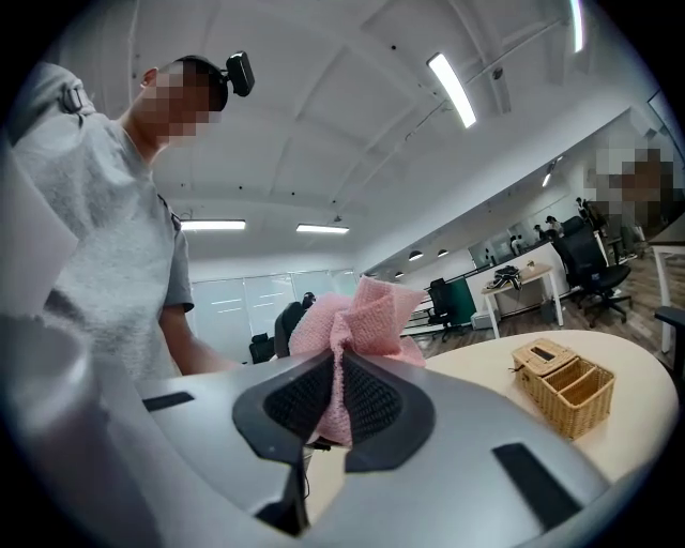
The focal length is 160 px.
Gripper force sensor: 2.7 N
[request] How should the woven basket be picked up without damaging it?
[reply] Grip it gently, without crushing the weave.
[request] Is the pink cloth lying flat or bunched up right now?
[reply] It is bunched up, pinched between the gripper's jaws.
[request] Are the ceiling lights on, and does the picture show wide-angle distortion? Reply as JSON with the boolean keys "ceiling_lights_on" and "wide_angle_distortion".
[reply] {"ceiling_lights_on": true, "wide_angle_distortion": true}
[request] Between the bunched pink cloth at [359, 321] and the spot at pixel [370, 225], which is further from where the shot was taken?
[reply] The spot at pixel [370, 225]
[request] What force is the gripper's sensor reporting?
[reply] 2.7 N
